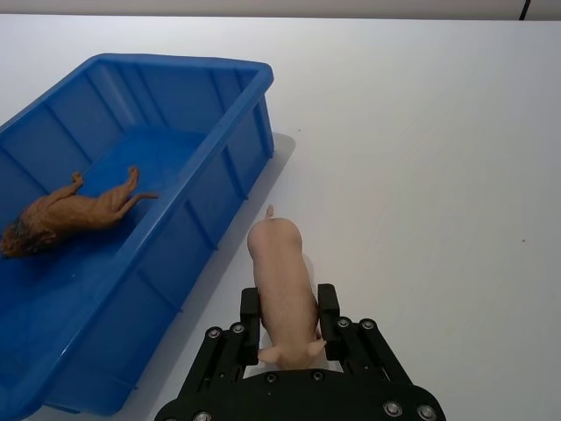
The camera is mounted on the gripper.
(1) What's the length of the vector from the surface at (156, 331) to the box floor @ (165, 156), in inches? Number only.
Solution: 6.5
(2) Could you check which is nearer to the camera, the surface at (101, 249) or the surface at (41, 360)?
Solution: surface at (41, 360)
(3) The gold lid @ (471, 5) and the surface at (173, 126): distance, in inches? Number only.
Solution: No gold lid visible.
